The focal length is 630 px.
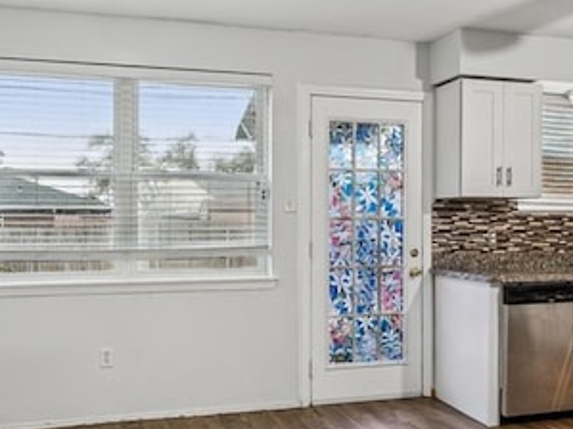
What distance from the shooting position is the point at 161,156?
4.08m

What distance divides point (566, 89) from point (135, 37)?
3.07 meters

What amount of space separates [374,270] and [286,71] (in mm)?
1525

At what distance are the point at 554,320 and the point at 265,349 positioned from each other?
1871 mm

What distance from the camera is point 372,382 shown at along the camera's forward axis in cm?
447

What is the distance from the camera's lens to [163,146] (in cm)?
409

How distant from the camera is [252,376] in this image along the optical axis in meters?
4.20

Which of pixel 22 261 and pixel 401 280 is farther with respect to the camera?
pixel 401 280

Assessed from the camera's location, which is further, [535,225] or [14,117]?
[535,225]

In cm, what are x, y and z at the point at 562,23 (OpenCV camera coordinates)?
(178, -123, 415)

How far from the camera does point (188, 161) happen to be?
13.5 feet

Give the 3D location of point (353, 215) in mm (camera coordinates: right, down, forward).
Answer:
(470, 8, 4475)

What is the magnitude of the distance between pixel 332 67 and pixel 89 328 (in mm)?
2373

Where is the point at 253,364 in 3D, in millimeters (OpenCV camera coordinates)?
(-221, 1006, 4206)

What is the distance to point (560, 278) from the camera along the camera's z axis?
4082mm

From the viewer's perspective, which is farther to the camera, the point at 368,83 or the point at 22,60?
the point at 368,83

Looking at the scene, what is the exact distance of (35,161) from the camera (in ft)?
12.6

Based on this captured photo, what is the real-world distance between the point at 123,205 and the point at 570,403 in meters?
3.13

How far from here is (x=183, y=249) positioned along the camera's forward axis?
13.4 feet

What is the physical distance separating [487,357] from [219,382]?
172 centimetres

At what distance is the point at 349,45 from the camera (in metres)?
4.44
